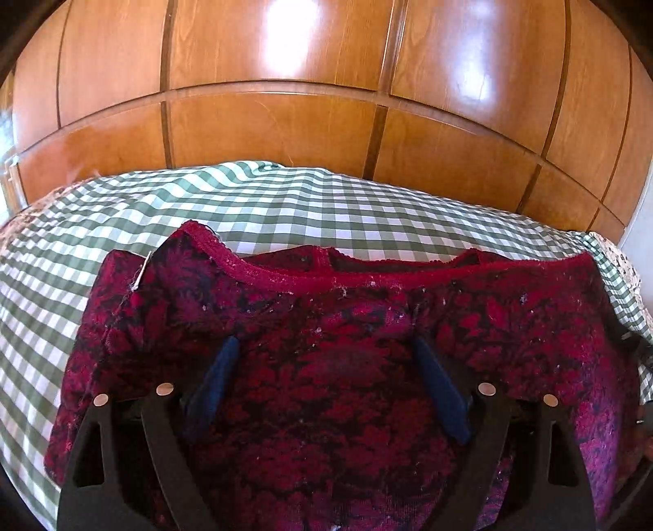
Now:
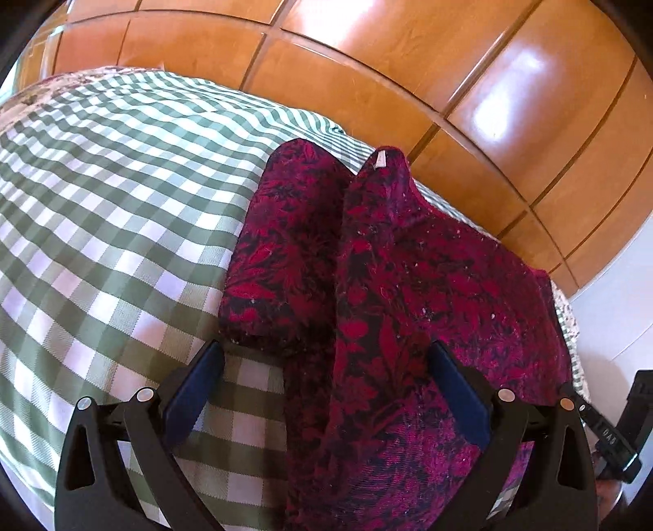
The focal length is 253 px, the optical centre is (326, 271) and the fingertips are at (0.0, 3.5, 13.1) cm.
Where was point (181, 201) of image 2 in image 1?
[60, 349]
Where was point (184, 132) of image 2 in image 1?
[77, 262]
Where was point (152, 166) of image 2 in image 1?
[50, 313]
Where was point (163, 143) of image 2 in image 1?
[63, 281]
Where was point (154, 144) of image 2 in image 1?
[56, 285]
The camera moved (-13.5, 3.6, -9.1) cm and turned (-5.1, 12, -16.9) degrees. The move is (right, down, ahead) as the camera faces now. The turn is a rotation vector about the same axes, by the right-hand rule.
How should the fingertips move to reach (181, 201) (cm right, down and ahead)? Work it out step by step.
Same point in image 1: (60, 349)
Lens distortion: too large to triangulate
Estimated depth ~ 15.0 cm
Right of the camera ~ -10.1 cm
Down from the camera ~ -4.9 cm
From the fingertips = (right, down, depth) - fingertips = (-10.1, -4.9, 15.0) - (0.0, 3.5, 13.1) = (-10.1, -8.4, 1.9) cm
Would closing now pinch that exact spot? no
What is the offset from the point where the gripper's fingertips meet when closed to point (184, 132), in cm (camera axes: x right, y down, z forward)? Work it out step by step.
Same point in image 1: (77, 262)
Lens distortion: too large to triangulate
Estimated depth ~ 19.7 cm
Right of the camera ~ -14.3 cm
Down from the camera ~ -14.0 cm
From the fingertips = (right, down, depth) - fingertips = (-14.3, -14.0, 19.7) - (0.0, 3.5, 13.1) = (-14.3, -17.5, 6.6) cm
Would closing now pinch that exact spot? no
